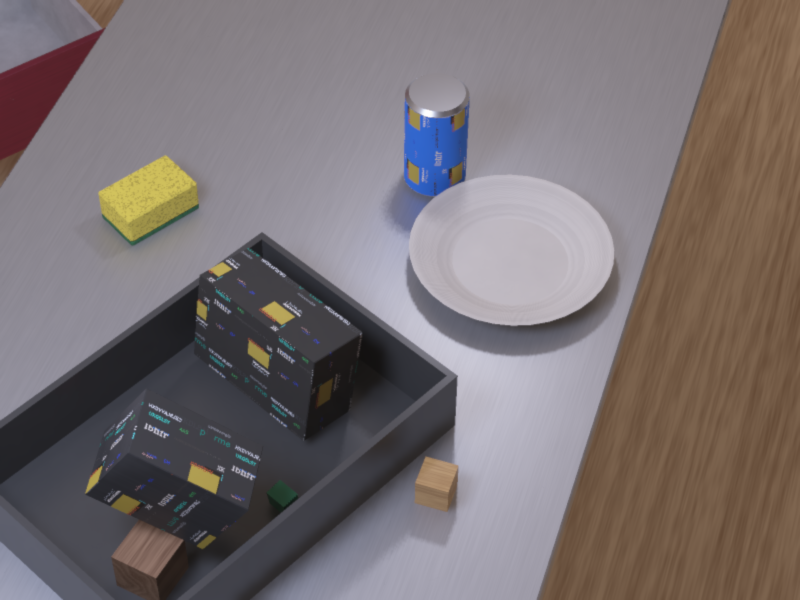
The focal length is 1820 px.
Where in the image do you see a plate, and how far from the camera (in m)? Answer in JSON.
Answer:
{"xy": [511, 250], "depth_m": 1.865}

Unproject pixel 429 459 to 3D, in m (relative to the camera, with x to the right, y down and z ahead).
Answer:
(0.027, 0.145, 1.656)

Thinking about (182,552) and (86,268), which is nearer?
(182,552)

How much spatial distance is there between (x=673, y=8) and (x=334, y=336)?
71.3 cm

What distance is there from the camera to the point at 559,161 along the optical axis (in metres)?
1.957

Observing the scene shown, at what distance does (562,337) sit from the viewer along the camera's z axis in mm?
1794

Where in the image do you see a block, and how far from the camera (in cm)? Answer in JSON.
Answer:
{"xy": [281, 496], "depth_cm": 163.8}

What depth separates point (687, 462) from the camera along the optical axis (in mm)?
2465

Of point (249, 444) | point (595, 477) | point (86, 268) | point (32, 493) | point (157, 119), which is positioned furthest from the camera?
point (595, 477)

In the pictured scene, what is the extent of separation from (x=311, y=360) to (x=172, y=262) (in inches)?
11.48

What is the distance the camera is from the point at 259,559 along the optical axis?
1565 millimetres

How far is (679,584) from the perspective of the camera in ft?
7.669

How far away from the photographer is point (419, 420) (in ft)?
5.432

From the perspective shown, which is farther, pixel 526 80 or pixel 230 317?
pixel 526 80

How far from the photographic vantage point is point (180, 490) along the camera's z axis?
4.978 ft

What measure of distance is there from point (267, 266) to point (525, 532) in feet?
1.137

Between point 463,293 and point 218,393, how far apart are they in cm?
26.8

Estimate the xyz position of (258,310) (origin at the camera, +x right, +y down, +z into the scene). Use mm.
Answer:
(-130, 10, 1666)

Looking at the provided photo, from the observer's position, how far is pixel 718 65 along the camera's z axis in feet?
9.832
